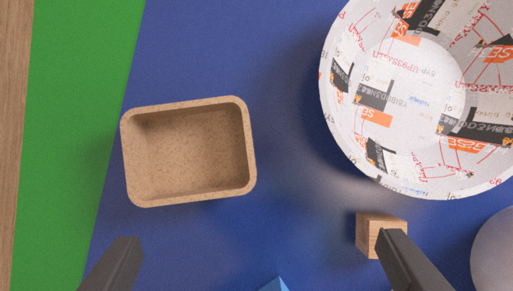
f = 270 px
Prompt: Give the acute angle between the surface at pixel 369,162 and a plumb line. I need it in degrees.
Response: 34 degrees.

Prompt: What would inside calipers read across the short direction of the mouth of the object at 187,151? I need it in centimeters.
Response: 4.7 cm.

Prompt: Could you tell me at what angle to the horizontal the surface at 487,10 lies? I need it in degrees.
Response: 53 degrees.

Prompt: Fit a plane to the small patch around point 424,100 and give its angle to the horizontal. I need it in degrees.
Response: 0 degrees.

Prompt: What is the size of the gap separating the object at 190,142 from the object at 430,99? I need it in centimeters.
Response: 3.8 cm.

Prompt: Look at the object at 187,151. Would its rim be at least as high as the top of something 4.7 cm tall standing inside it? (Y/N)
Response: N.

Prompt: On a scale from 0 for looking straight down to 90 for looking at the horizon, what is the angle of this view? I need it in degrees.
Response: 2 degrees.

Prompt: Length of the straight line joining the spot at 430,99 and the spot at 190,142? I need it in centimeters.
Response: 14.8 cm.

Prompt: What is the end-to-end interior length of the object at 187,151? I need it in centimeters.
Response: 6.2 cm.

